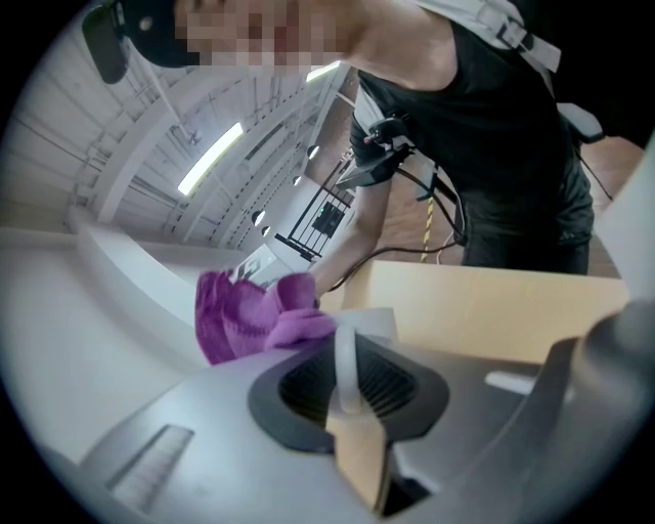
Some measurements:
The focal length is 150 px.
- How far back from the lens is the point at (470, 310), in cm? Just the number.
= 12.1
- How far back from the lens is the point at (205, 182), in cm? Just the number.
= 211.0
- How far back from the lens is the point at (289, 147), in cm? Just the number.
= 372.6
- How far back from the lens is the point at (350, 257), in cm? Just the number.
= 34.2
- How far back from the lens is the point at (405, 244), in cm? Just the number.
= 165.4
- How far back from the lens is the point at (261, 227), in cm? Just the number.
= 430.9
